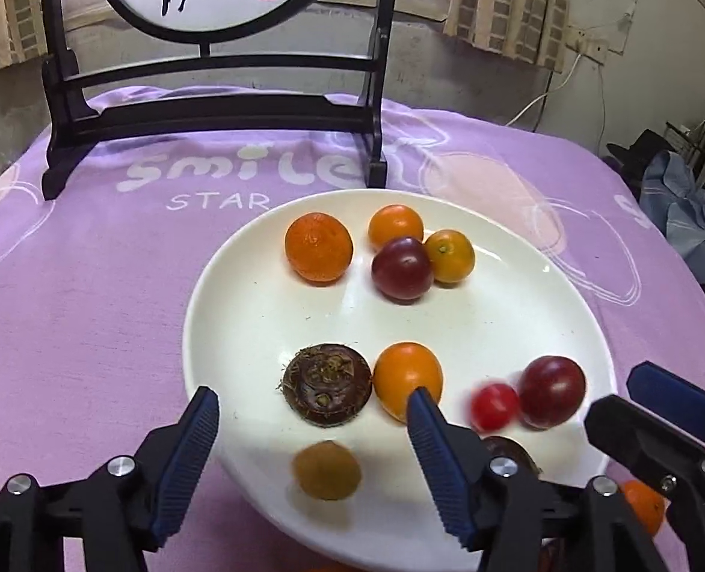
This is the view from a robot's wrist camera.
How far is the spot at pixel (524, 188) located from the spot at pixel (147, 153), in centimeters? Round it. around 41cm
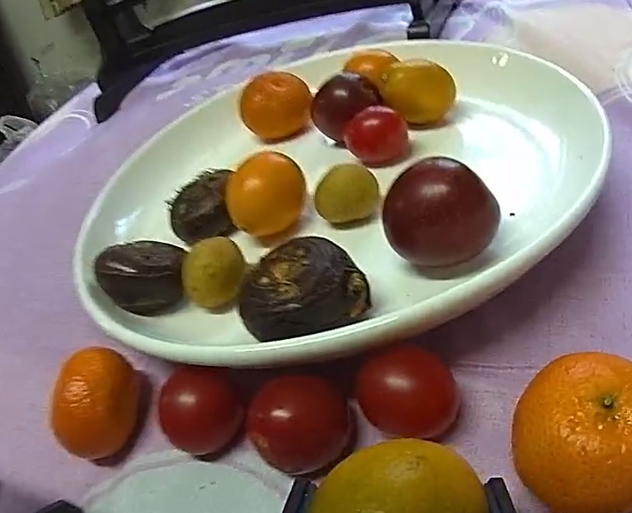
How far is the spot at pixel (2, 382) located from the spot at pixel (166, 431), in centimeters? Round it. around 15cm
